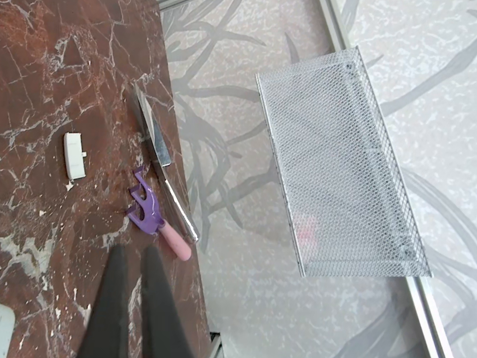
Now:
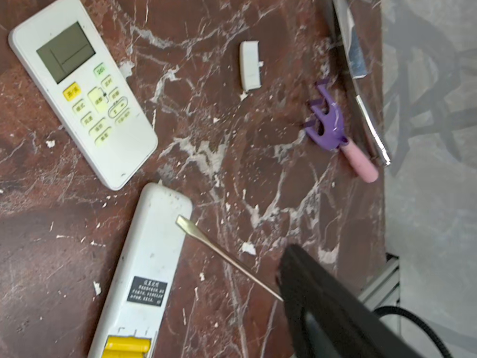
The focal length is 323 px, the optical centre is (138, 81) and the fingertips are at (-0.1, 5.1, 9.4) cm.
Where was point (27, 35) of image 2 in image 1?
out of view
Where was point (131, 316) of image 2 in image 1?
out of view
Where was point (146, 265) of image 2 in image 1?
out of view
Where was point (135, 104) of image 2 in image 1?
out of view
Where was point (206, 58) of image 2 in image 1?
[31, 149]
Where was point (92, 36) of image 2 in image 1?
out of view
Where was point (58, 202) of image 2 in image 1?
out of view
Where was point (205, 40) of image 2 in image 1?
[29, 131]
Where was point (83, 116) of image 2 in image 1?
out of view
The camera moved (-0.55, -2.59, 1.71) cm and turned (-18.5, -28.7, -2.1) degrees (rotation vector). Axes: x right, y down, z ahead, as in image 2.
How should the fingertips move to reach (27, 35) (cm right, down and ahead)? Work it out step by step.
In image 1: out of view, so can't triangulate
Depth ≈ 20.2 cm
Right of the camera ≈ -6.9 cm
Down from the camera ≈ -2.7 cm
Offset = (right, down, depth) - fingertips = (-6.9, -2.7, 20.2) - (-0.1, 5.1, 9.4) = (-6.8, -7.8, 10.8) cm
Is that point where the fingertips would close? no
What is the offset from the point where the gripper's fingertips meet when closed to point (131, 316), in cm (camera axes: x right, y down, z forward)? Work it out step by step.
In image 1: out of view, so can't triangulate
Depth ≈ 24.5 cm
Right of the camera ≈ -0.5 cm
Down from the camera ≈ 16.7 cm
Offset = (right, down, depth) - fingertips = (-0.5, 16.7, 24.5) - (-0.1, 5.1, 9.4) = (-0.4, 11.6, 15.1) cm
Is that point where the fingertips would close? no
